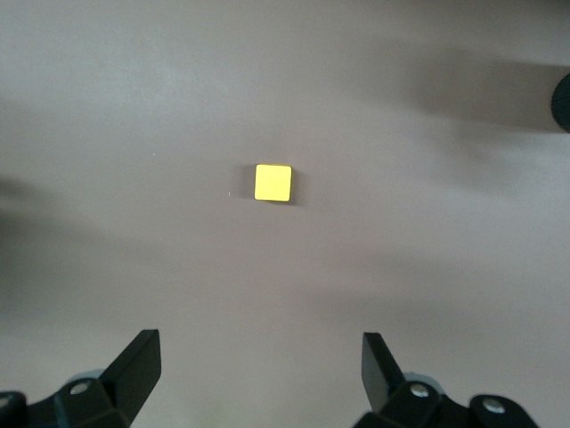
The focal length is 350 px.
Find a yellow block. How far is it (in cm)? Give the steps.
Location: (272, 177)
Edge pixels: (256, 181), (291, 183)
Span in the image = √((291 − 256)² + (183 − 181)²) = 35 px
Physical span ≈ 4.9 cm
Distance = focal length × physical span ÷ span in the image = 350 × 4.9 ÷ 35 = 49.0 cm
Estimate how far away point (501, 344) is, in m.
0.579
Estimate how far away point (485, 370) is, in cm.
58.7
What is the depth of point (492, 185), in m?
0.536
